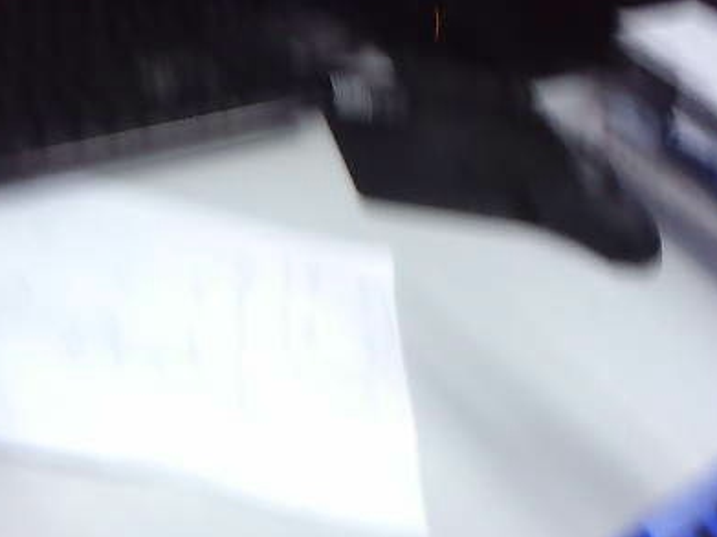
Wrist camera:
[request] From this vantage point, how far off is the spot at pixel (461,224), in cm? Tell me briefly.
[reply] It's 61.3 cm away.
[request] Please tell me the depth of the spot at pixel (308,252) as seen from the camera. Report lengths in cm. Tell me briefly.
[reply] 51.6 cm, roughly.
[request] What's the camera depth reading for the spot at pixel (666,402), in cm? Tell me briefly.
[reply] Roughly 53.2 cm from the viewpoint.
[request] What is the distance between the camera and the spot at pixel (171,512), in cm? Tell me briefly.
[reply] Looks like 33.6 cm.
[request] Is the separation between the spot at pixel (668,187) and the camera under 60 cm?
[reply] nope
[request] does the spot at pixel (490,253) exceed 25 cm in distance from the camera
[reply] yep
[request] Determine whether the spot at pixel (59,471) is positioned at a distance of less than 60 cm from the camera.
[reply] yep
